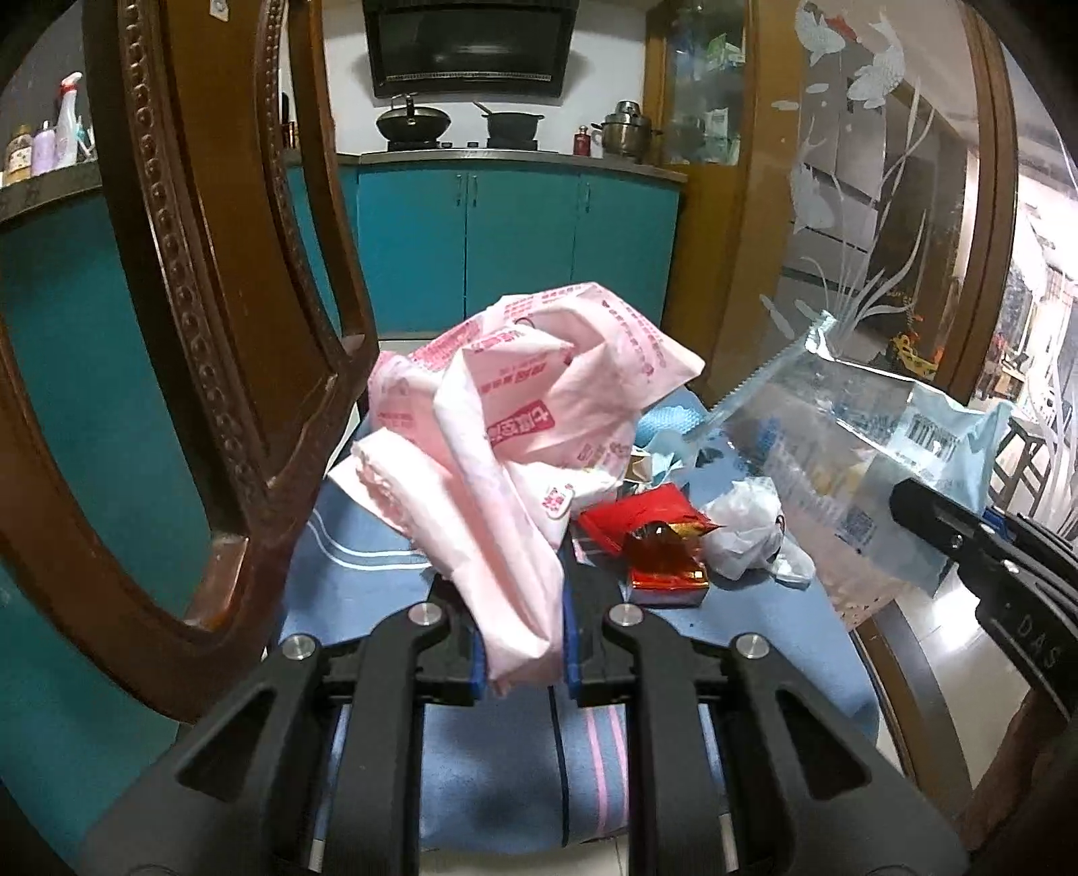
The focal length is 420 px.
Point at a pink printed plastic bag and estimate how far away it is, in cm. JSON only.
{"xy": [506, 424], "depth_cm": 11.3}
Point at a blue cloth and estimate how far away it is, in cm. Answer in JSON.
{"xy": [492, 777], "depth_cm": 16.5}
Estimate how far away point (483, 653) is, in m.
0.075
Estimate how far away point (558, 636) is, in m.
0.082
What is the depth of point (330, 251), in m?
0.348
